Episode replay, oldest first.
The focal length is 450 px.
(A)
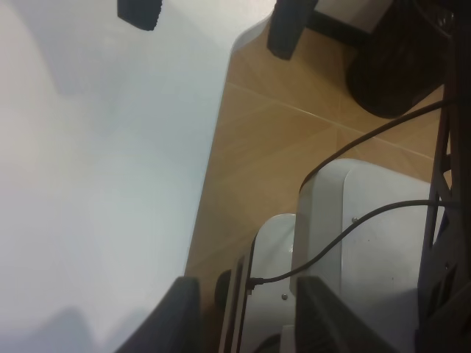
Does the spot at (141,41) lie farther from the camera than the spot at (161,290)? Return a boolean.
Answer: true
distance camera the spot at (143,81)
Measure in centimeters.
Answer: About 24.8 centimetres.
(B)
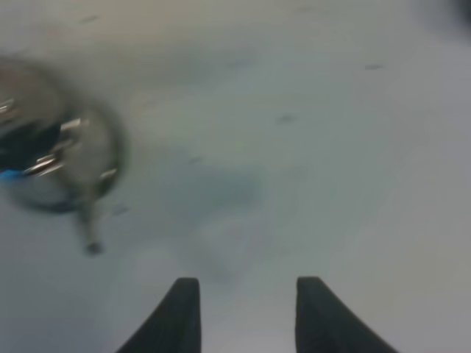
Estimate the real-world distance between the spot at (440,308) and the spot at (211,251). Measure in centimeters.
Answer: Estimated: 18.4 centimetres.
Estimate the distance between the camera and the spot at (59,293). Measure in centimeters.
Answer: 33.3 centimetres from the camera.
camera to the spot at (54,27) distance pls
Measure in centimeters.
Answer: Depth: 36.2 centimetres.
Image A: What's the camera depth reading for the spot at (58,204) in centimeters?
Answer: 20.8 centimetres, roughly.
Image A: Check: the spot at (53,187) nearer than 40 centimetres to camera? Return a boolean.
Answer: true
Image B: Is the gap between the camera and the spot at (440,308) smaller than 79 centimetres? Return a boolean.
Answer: true
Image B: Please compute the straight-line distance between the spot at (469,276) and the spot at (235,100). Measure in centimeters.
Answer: 23.3 centimetres
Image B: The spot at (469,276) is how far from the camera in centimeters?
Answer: Depth: 35.8 centimetres.
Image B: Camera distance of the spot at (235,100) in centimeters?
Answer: Roughly 36.6 centimetres.
